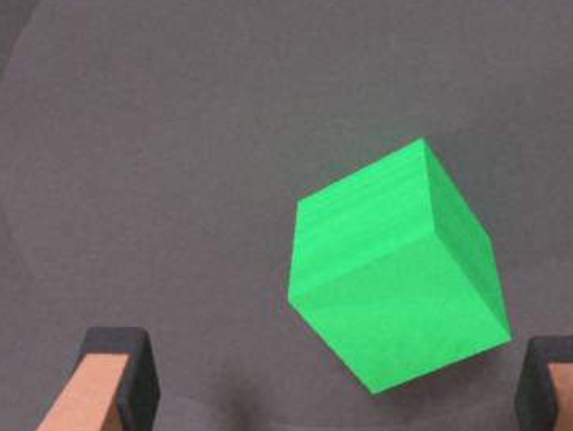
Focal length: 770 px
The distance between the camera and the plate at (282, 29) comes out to 0.139 meters.
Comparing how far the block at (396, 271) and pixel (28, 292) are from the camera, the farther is pixel (28, 292).
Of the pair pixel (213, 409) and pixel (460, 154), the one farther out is pixel (213, 409).
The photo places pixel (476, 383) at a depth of 0.192 meters.
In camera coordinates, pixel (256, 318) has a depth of 0.184 meters.
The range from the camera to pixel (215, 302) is 0.181 meters.
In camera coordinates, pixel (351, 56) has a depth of 0.141 meters.
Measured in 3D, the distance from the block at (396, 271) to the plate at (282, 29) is 0.048 meters.
